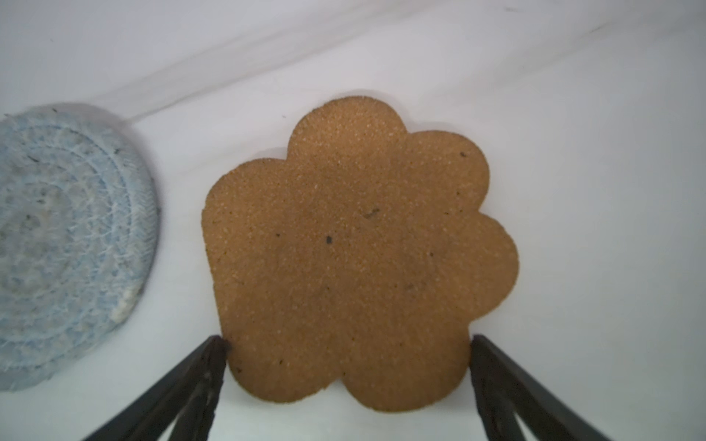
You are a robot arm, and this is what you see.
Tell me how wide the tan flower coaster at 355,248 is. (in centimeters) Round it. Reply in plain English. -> The tan flower coaster at 355,248 is approximately 12 centimetres in width.
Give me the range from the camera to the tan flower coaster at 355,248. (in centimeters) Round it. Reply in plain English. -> The camera's distance to the tan flower coaster at 355,248 comes out to 10 centimetres.
